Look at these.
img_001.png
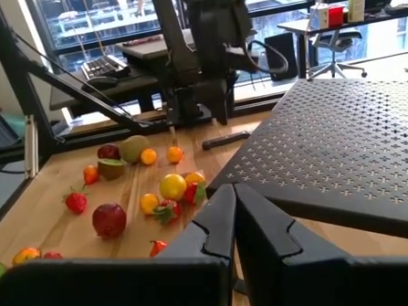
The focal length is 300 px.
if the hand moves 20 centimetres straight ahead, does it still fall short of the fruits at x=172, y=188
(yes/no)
yes
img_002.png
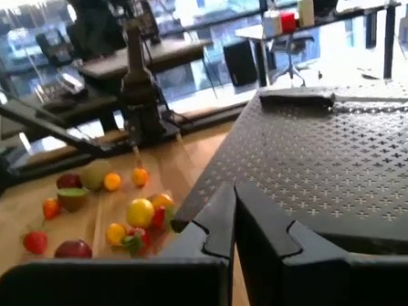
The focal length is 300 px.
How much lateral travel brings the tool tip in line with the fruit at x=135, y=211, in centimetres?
left by 12.2
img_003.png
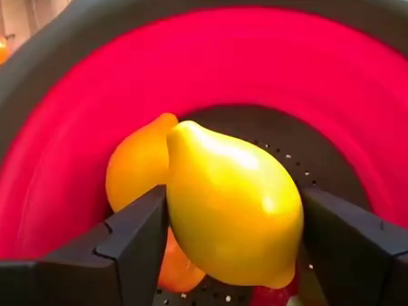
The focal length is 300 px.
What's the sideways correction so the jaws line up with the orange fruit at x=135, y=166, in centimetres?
left by 4.4
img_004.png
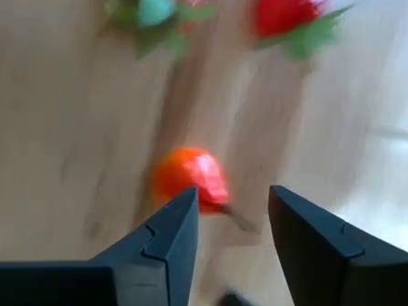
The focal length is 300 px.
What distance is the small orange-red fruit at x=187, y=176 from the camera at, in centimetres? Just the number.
12.0
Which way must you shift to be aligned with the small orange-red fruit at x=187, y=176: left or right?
left
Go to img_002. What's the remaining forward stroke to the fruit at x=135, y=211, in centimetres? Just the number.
27.7
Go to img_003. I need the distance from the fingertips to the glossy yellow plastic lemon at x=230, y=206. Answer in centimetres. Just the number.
2.4
